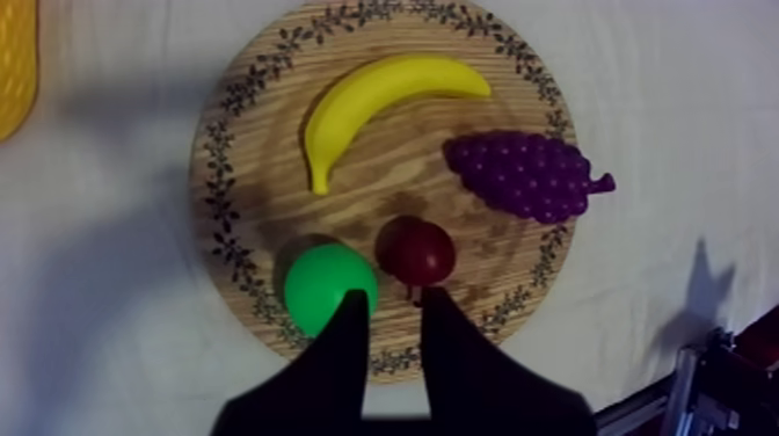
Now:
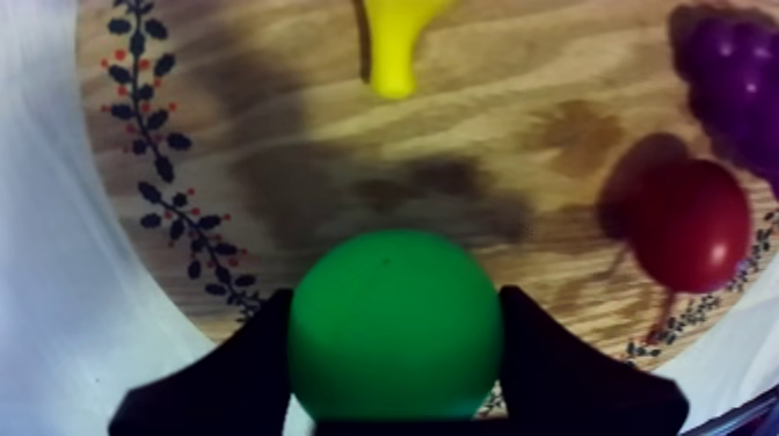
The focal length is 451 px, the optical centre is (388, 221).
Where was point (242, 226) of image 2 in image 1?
[259, 255]
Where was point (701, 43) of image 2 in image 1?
[456, 153]
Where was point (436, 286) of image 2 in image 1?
[341, 257]
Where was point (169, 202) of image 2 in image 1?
[227, 242]
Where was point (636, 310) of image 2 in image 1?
[469, 302]
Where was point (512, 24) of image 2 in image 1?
[367, 163]
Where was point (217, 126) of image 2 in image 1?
[251, 209]
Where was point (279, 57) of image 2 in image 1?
[276, 181]
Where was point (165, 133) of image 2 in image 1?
[228, 211]
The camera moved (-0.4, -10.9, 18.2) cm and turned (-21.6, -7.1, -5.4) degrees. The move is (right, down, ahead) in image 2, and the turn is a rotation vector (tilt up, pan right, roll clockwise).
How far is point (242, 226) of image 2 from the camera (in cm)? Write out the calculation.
Match in image 1: (259, 255)
Lens distortion: small
Corrected for the turn = (259, 255) rotated by (21.6, 7.1, 5.4) degrees = (319, 72)
Disparity in y = 72 - 226 = -154 px
Pixels from centre = 72 - 221 = -149 px
Depth = (focal length * move down - pixels from centre * move ahead) / disparity = (451 * (-10.9) - (-149) * 18.2) / (-154) = (-4915.9 - (-2711.8)) / (-154) = -2204.1 / (-154) = 14.3 cm
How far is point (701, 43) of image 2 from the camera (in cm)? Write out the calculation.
Match in image 1: (456, 153)
Lens distortion: too large to triangulate
Estimated depth ≈ 11.9 cm
